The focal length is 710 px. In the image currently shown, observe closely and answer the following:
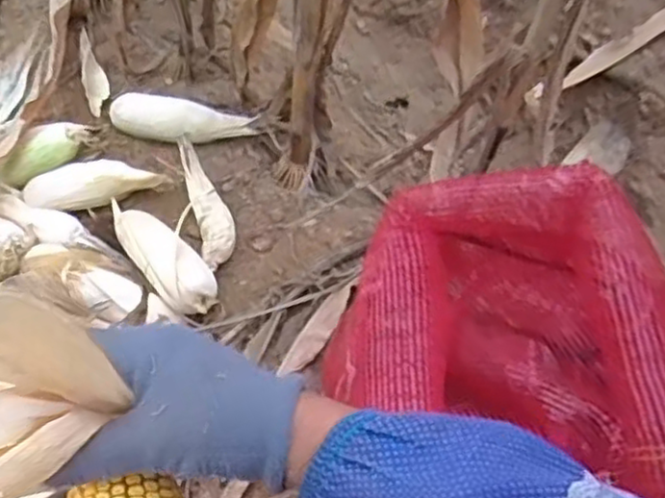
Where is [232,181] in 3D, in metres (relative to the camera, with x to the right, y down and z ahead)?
(-0.150, -0.097, 1.028)

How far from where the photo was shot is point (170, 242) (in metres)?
0.867

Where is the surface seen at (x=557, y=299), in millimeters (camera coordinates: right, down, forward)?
(198, 50, 743)

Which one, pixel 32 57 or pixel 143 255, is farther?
pixel 32 57

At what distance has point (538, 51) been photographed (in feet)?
2.253

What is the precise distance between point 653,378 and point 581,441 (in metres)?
0.070

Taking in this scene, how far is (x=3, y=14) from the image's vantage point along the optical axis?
4.440ft

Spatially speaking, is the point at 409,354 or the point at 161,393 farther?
the point at 409,354

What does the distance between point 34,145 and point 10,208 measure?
0.326ft

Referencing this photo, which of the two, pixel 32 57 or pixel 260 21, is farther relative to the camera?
pixel 32 57

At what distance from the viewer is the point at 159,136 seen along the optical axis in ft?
3.488

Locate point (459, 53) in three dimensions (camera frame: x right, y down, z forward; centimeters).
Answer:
(13.0, -22.0, 89.2)

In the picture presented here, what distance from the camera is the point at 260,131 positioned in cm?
105.6

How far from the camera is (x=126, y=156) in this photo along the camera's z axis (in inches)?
41.57

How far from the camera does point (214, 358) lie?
0.315m

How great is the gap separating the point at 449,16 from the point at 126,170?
0.442 meters

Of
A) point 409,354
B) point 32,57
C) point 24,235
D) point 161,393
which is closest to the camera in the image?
point 161,393

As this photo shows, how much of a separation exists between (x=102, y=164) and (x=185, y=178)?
0.123m

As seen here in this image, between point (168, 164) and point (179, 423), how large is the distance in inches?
29.65

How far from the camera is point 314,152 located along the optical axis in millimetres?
1046

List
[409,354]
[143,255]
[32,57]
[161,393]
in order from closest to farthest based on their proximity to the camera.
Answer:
[161,393] → [409,354] → [143,255] → [32,57]

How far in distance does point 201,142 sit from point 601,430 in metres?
0.660

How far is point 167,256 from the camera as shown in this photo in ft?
2.778
